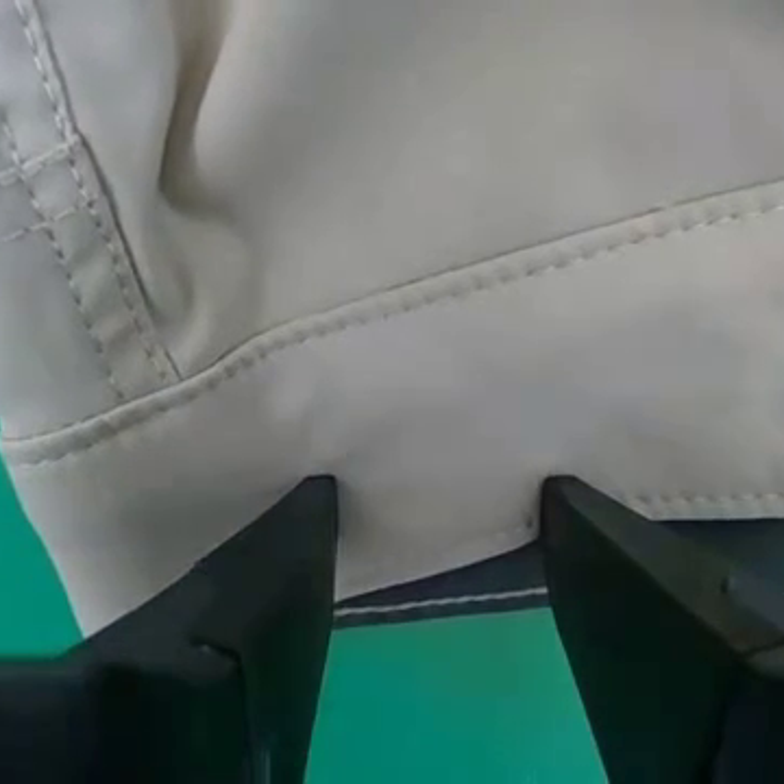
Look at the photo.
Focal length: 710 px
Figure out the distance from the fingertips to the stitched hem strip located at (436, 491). That's about 0.4 centimetres.
